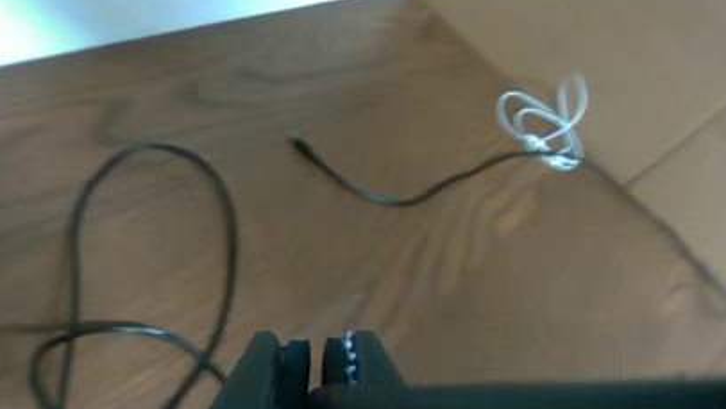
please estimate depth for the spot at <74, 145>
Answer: Maybe 41.6 centimetres.
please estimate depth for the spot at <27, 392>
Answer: Maybe 31.2 centimetres.
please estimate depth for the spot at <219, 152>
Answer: Maybe 48.2 centimetres.
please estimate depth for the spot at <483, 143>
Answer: Maybe 68.6 centimetres.
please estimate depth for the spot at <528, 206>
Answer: Maybe 65.0 centimetres.
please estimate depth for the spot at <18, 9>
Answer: Maybe 39.9 centimetres.
